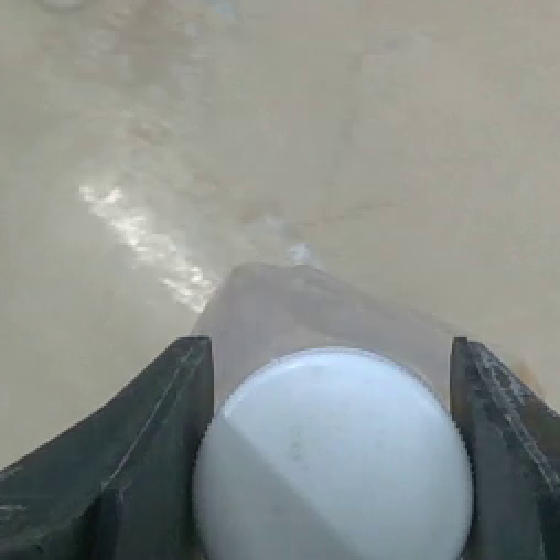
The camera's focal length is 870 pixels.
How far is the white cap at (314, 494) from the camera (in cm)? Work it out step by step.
True span ~ 3.8 cm
Edges: (195, 494), (470, 494)
Apparent span = 470 - 195 = 275 px
Depth = focal length * true span / apparent span = 870 * 3.8 / 275 = 12.0 cm
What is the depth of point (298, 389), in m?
0.123
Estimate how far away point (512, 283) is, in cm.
42.6
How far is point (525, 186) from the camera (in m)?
0.443
